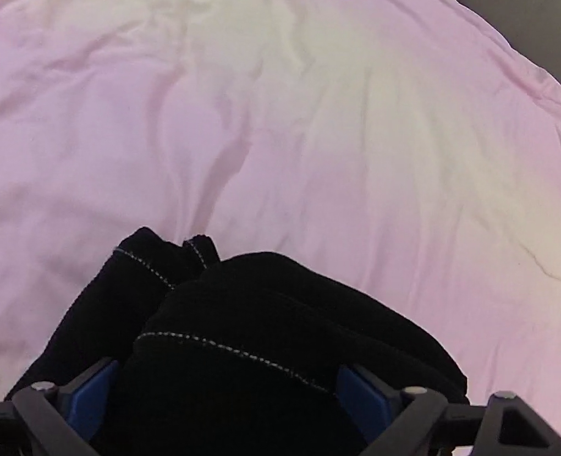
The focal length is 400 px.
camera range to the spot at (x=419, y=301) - 32 centimeters
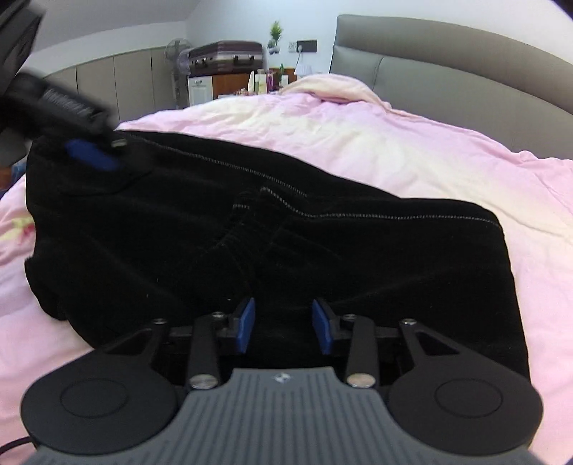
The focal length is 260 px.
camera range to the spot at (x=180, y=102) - 249 centimeters
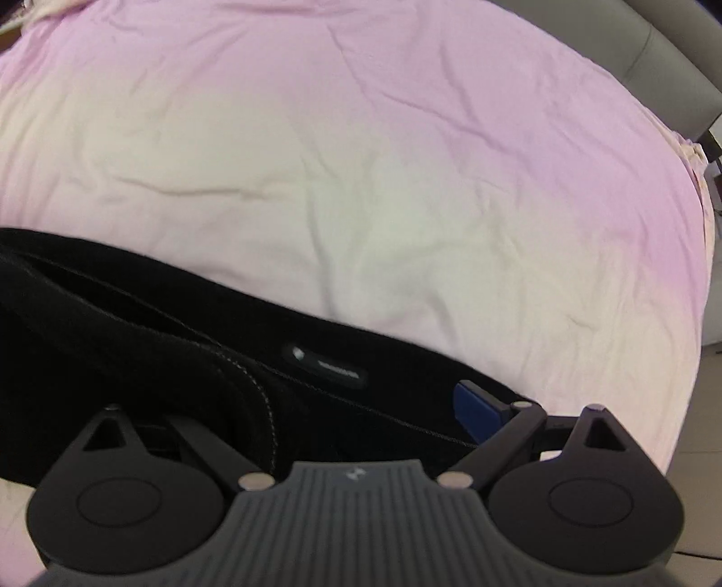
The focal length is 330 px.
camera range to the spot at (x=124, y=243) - 28 centimeters
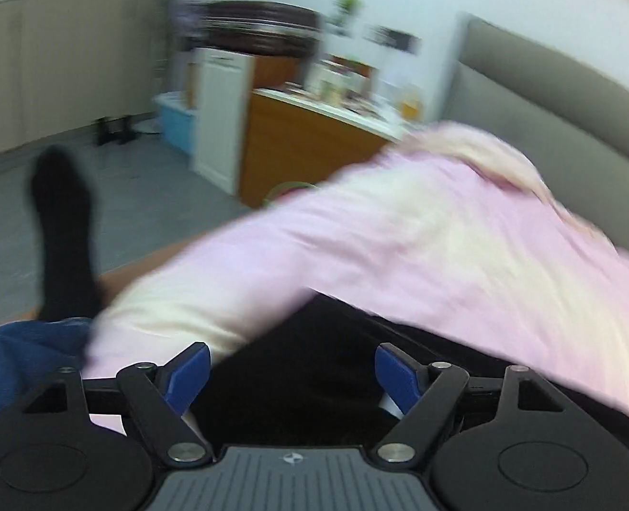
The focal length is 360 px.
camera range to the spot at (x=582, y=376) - 38 centimeters
